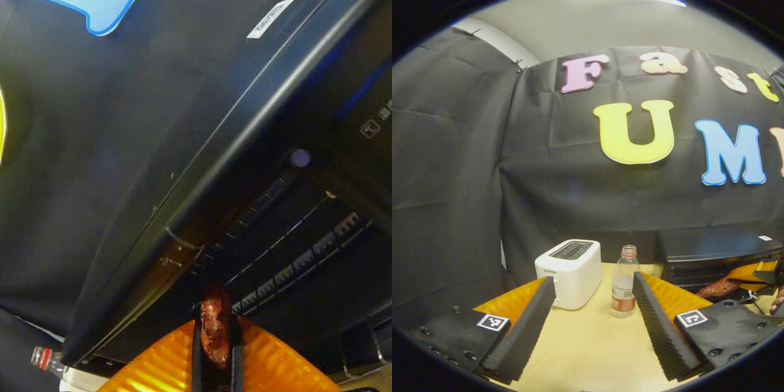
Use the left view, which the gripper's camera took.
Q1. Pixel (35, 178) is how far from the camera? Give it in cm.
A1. 48.7 cm.

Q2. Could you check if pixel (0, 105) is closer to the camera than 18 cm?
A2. No.

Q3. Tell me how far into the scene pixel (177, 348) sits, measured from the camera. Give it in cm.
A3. 10.5 cm.

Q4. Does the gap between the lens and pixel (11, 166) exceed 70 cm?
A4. No.

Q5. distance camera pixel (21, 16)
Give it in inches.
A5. 12.5 in.

